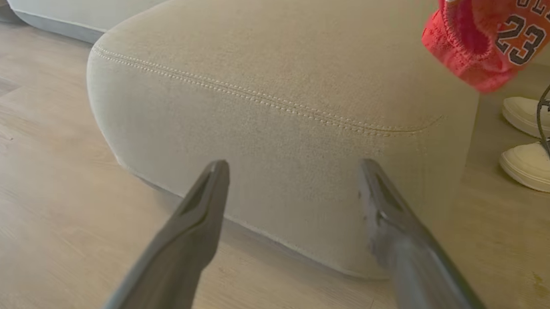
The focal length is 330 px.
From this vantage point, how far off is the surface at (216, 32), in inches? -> 17.6 in
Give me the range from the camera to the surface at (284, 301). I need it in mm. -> 548 mm
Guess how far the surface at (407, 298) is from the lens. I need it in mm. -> 74 mm
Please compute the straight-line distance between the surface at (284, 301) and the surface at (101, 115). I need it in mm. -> 417 mm
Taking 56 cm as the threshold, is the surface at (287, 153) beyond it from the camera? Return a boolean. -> False
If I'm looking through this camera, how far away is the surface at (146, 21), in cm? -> 50.6 cm
